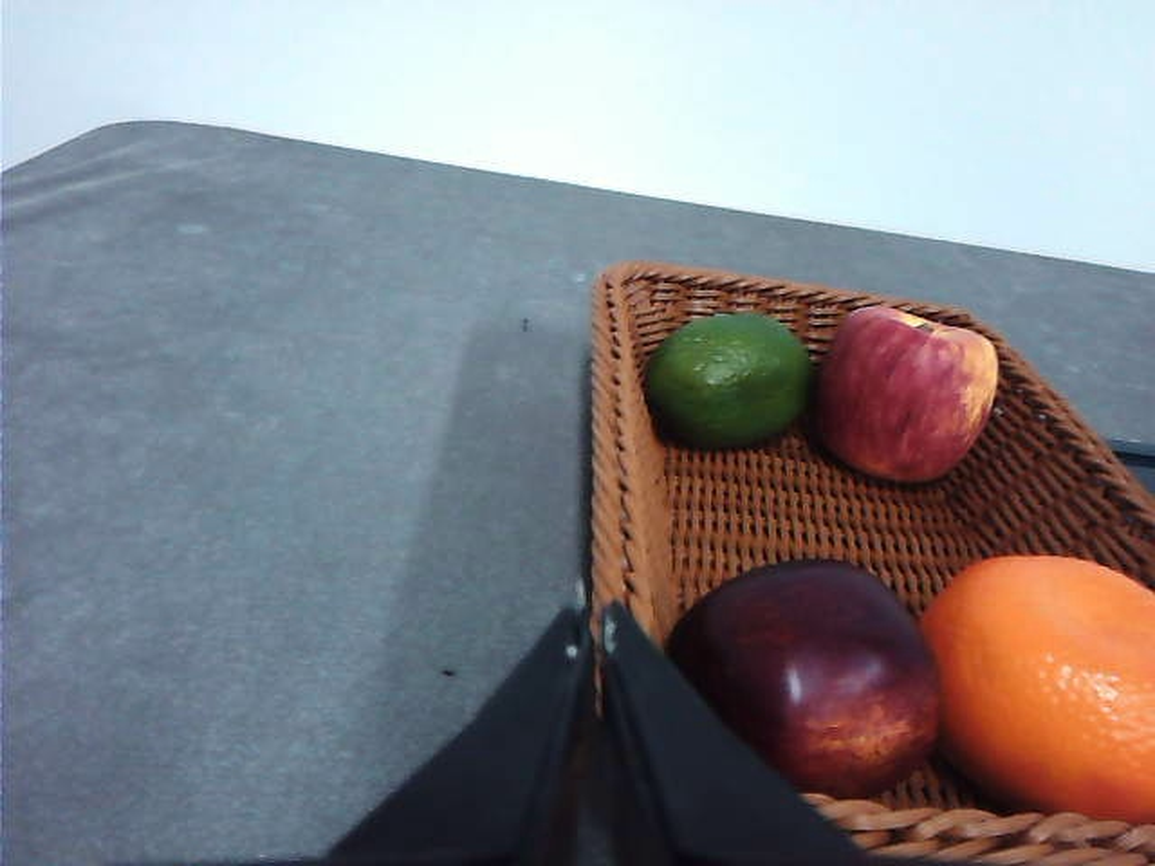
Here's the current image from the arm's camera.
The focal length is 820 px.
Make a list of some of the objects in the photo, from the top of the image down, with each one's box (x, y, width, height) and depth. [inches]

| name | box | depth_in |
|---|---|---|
| brown wicker basket | [592, 262, 563, 602] | 12.3 |
| red apple | [816, 307, 182, 175] | 13.0 |
| green avocado | [644, 312, 168, 137] | 13.1 |
| orange fruit | [922, 556, 233, 267] | 8.1 |
| red apple | [668, 561, 270, 236] | 7.5 |

